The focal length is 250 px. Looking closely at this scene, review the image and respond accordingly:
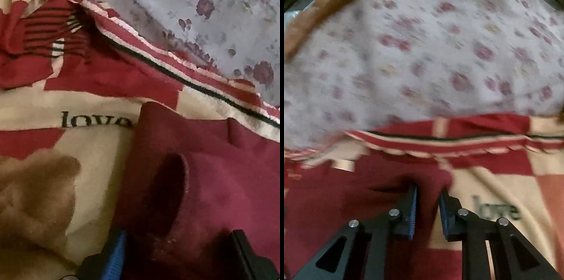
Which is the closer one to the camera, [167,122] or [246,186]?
[246,186]

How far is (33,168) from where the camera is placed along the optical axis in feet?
0.486

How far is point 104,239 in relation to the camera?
122 mm

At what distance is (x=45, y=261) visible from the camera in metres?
0.107

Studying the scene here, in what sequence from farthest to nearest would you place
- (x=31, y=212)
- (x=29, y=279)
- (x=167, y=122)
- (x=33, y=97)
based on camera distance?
1. (x=33, y=97)
2. (x=167, y=122)
3. (x=31, y=212)
4. (x=29, y=279)

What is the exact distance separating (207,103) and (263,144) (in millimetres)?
67

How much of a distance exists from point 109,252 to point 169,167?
0.059 metres

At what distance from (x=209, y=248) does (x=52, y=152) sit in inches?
4.48

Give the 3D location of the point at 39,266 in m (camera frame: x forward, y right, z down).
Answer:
(0.105, -0.051, 0.059)

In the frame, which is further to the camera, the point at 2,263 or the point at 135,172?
the point at 135,172

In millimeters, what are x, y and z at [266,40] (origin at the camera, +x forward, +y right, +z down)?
(230, 129, -111)

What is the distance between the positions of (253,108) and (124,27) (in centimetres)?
15.4

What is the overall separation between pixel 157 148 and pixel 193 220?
0.175ft

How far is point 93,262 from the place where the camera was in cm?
8.8

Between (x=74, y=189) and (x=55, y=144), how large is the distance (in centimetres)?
4.2

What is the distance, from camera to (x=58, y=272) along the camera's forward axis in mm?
105

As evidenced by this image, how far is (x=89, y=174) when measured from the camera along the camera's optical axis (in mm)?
148

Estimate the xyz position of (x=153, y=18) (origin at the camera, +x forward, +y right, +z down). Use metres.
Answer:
(0.253, 0.010, -0.134)

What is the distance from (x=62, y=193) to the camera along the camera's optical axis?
13.4cm

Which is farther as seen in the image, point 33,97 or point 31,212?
point 33,97

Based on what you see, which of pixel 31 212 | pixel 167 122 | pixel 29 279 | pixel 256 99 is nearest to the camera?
pixel 29 279

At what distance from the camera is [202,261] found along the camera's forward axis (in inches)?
3.76

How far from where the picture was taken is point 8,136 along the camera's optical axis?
167 mm
